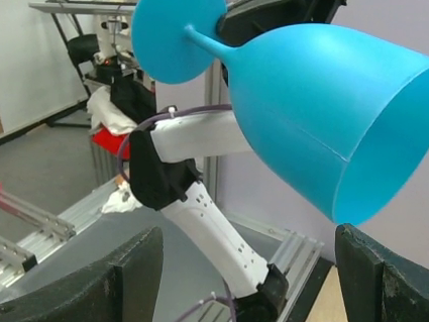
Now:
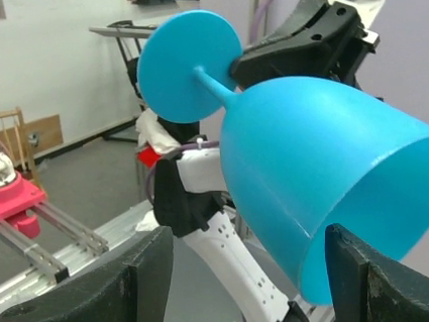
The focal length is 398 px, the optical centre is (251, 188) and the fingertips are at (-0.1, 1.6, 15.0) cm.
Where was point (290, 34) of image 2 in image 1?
out of view
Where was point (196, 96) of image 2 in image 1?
[187, 56]
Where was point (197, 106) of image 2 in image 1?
[187, 67]
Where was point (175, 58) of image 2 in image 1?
[165, 17]
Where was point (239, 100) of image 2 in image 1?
[242, 53]
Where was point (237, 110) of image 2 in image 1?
[243, 63]
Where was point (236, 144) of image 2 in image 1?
[252, 95]
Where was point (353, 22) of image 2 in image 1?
out of view
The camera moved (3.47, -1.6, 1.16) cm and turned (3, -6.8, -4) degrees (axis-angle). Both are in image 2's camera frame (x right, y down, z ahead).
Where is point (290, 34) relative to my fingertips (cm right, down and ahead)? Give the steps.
Same point in image 1: out of view, so can't triangulate
Depth by eye: about 30.4 cm
Right of the camera = (x - centre x) * depth / focal length = (290 - 251) * 30.4 / 398 = 3.0 cm
Down from the camera = (y - centre y) * depth / focal length = (34 - 188) * 30.4 / 398 = -11.8 cm
Offset = (right, down, depth) - fingertips = (3.0, -11.8, 30.4) - (-0.1, 1.6, 15.0) = (3.1, -13.4, 15.4) cm
Is that point where the fingertips would close? no
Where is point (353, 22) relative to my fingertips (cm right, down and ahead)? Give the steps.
Same point in image 1: out of view, so can't triangulate
Depth by eye: about 30.9 cm
Right of the camera: about 8.1 cm
Down from the camera: about -13.0 cm
Offset = (right, down, depth) - fingertips = (8.1, -13.0, 30.9) - (-0.1, 1.6, 15.0) = (8.2, -14.6, 15.9) cm
Is that point where the fingertips would close? no
